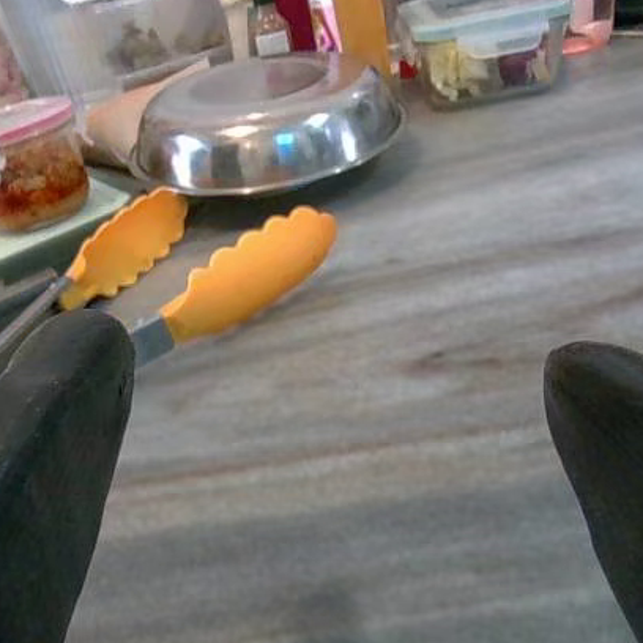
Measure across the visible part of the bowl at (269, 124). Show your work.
Physical span ≈ 15.4 cm
Edges: (137, 143), (400, 106)
Apparent span = √((400 - 137)² + (143 - 106)²) = 266 px
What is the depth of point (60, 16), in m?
0.62
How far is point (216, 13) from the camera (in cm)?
61.5
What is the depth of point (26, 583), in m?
0.06
